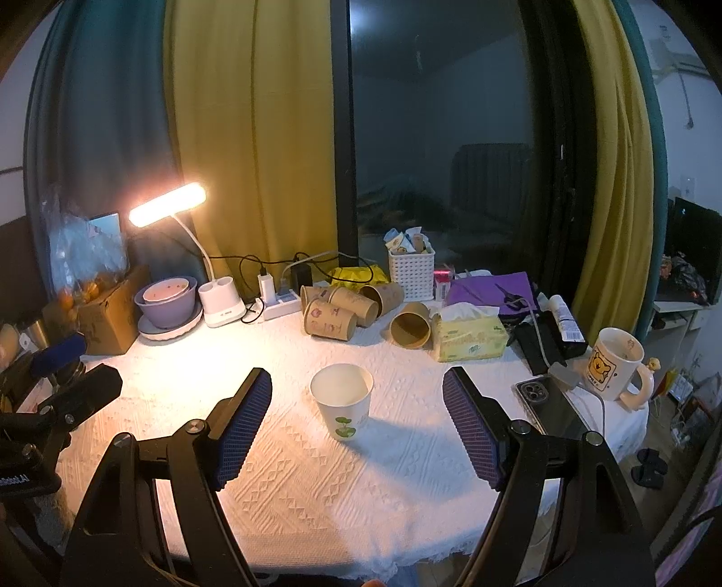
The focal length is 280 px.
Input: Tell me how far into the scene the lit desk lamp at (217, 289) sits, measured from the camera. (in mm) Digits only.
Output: 587
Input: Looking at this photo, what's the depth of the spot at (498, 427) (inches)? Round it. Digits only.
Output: 3
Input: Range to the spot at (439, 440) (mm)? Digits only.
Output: 305
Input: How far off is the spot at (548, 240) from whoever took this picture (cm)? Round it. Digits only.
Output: 89
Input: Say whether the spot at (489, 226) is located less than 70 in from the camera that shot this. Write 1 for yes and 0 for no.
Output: 1
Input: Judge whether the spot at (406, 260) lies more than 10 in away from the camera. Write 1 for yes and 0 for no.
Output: 1
